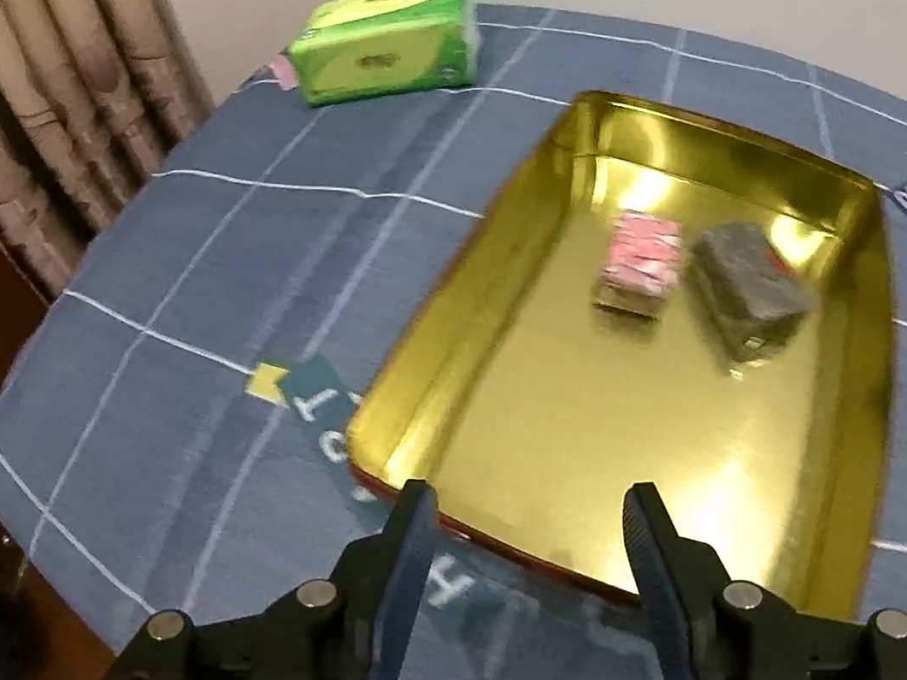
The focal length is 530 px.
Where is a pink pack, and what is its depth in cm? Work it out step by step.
Location: (643, 258)
Opposite edges: (606, 255), (679, 278)
Apparent span = sqrt((679 - 606)^2 + (278 - 255)^2) = 77 px
Actual span: about 3.4 cm
Depth = focal length * actual span / apparent span = 530 * 3.4 / 77 = 23.4 cm
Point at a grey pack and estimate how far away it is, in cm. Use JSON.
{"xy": [748, 288], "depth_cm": 21.6}
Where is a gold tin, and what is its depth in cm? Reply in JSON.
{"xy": [872, 361], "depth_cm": 19.0}
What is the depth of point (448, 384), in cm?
21.9
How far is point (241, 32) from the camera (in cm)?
55.9
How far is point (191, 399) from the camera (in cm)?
22.4
